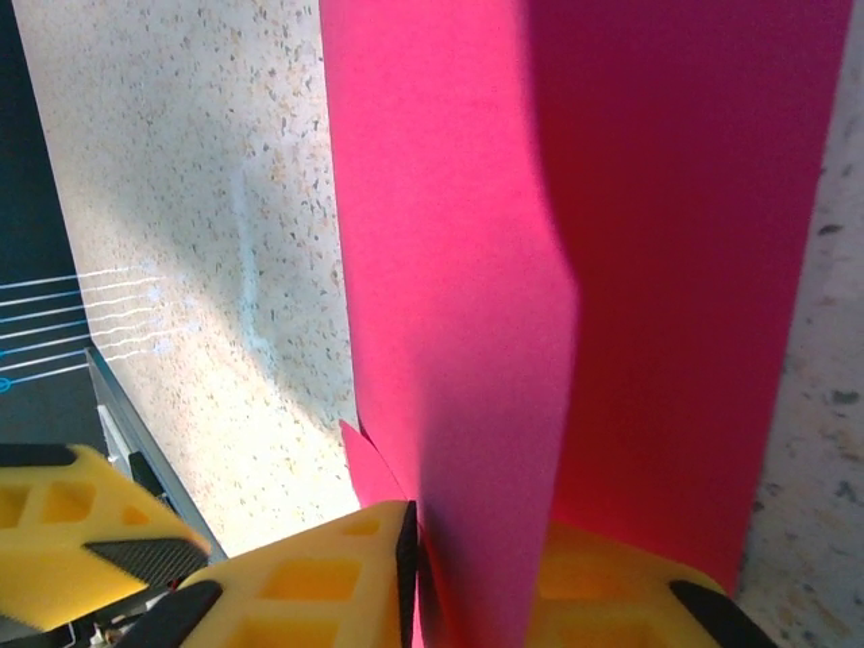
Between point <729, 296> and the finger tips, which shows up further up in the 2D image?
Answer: Point <729, 296>.
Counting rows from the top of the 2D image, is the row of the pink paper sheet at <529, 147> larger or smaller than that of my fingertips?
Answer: Smaller.
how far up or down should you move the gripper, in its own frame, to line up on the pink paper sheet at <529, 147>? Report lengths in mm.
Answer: 62 millimeters up.
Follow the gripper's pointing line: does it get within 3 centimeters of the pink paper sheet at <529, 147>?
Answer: Nope.
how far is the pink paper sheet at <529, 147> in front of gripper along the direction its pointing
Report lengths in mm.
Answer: About 10 millimeters.
